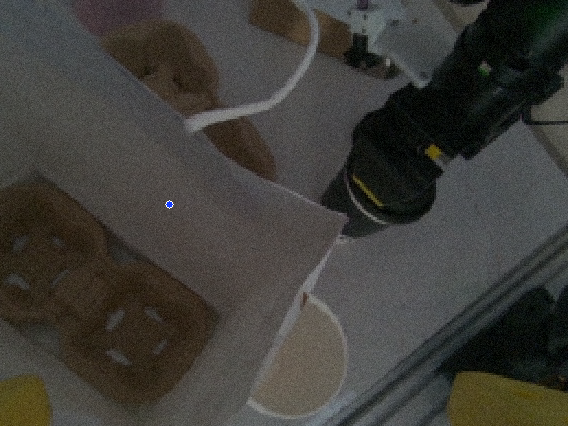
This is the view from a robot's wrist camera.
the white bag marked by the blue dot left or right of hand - Left.
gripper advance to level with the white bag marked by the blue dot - 0.159 m.
